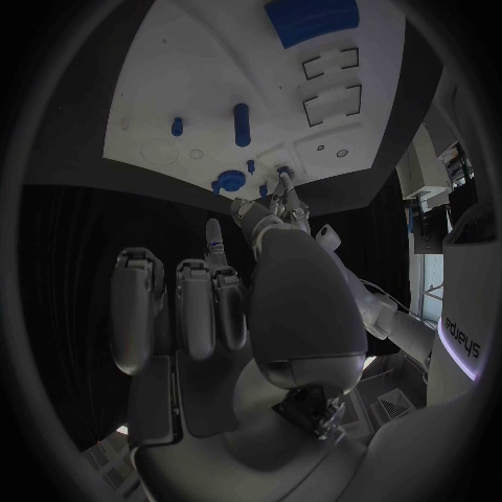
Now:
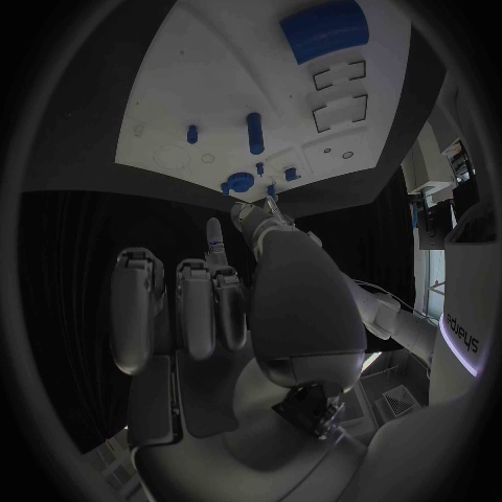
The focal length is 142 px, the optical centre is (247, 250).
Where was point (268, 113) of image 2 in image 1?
[256, 105]
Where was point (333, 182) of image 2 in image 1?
[327, 183]
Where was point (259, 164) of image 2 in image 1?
[250, 162]
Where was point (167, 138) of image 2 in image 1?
[154, 132]
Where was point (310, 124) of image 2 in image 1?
[301, 118]
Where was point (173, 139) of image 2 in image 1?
[160, 133]
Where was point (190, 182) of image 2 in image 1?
[180, 180]
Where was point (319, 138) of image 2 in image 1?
[311, 134]
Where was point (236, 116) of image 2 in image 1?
[223, 108]
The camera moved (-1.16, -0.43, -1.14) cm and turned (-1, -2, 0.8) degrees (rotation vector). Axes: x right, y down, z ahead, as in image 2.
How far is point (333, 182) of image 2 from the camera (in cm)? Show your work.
Same point in image 1: (327, 183)
Lens distortion: too large to triangulate
Depth by eye ≈ 35.7 cm
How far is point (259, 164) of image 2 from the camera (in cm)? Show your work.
Same point in image 1: (250, 162)
Lens distortion: too large to triangulate
Depth by eye ≈ 25.6 cm
